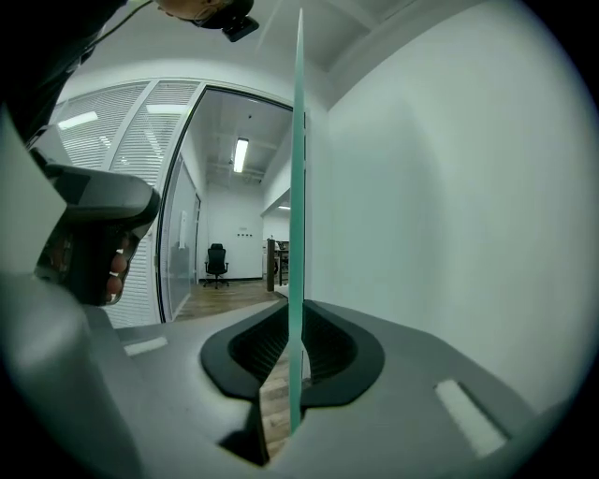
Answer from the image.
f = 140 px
Assess if the point at x=328, y=233 is at a larger distance from the camera than the point at x=248, y=238. (Y/N)
N
At what distance from the camera does the point at x=222, y=264 appear? Measure in centimeters.
Around 301.4 cm
How far is the point at x=331, y=237 from me, looking through this camera? Measure in centimeters.
Around 92.3 cm
Determine whether the point at x=209, y=218 is positioned at a distance of less than 200 cm from the camera. (Y/N)
N
Give an estimate of the distance between the point at x=331, y=237 and the point at x=222, y=264. Measure in centimeters.
Around 298.3 cm
What's the camera's distance to the point at x=380, y=131? Measure in centimeters.
Around 60.5 cm
In three-dimensional space, how far apart are the point at x=380, y=131 and the point at x=394, y=152? Measure in centimeters.
Around 18.1 cm
